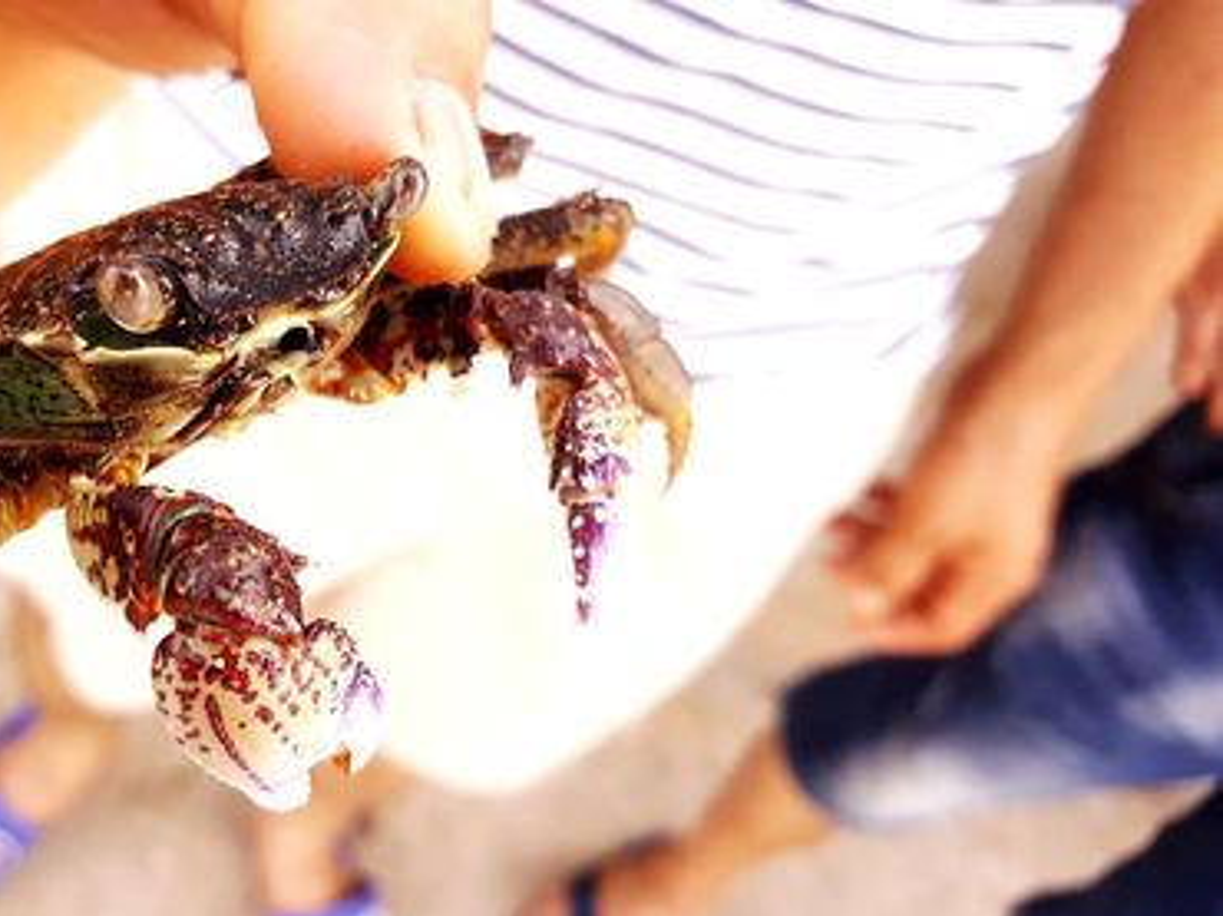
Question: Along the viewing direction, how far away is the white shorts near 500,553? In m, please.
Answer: 1.6 m

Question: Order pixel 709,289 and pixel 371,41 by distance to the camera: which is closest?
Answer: pixel 371,41

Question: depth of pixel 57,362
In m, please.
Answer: 1.1 m

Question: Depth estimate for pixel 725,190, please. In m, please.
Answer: 1.4 m

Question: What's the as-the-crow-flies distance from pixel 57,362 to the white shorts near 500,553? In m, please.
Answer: 0.5 m

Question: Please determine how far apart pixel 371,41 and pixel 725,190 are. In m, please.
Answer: 0.3 m

